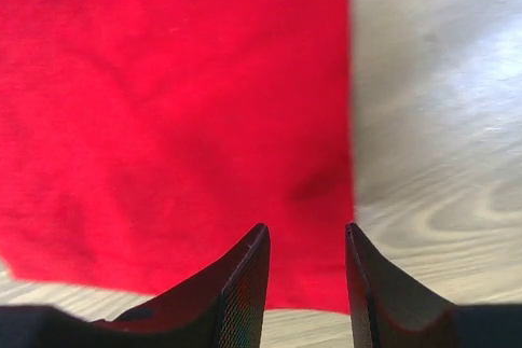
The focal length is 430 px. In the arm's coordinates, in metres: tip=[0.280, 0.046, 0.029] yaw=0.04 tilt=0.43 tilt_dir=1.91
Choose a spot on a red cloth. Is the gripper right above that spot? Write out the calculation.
Red cloth: at (162, 56)
Where the gripper would land: (313, 206)
Error right in the picture: about -0.050 m
Error up in the picture: about 0.057 m
Picture right, in the arm's axes = (cos(yaw), sin(yaw)) = (cos(0.04), sin(0.04)) = (0.999, 0.040)
Picture up, in the arm's axes = (-sin(yaw), cos(yaw)) = (-0.040, 0.999)
Move = error right * picture right + error up * picture up = -0.050 * (0.999, 0.040) + 0.057 * (-0.040, 0.999) = (-0.052, 0.055) m
Goal = tip + move = (0.280, 0.046) + (-0.052, 0.055) = (0.228, 0.101) m
Length of the move = sqrt((-0.052)^2 + 0.055^2) = 0.076 m
Lined up (within 0.02 m)? 0.076 >= 0.02, so no
